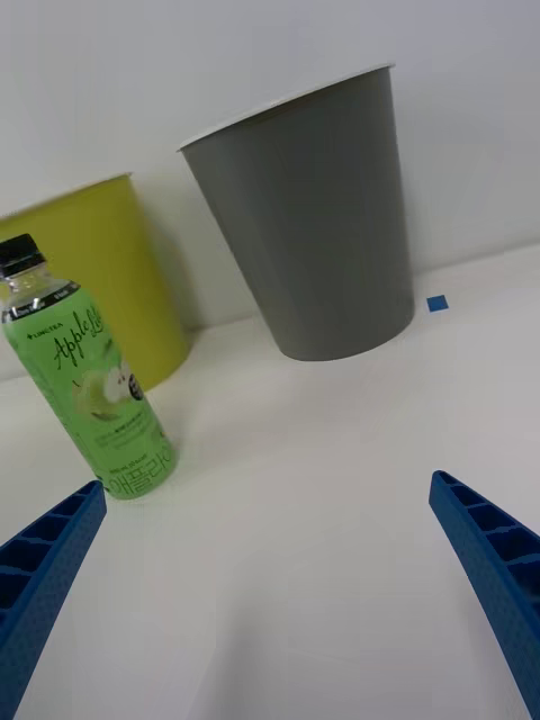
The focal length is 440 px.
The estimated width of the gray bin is 16.5 centimetres.
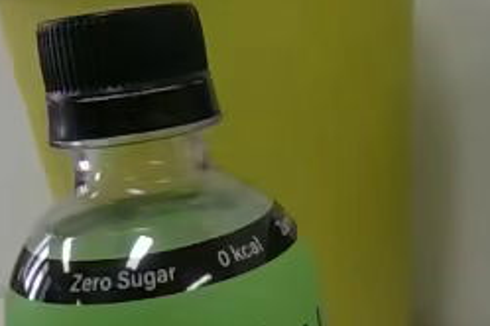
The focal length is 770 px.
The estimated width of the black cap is 2.8 centimetres.
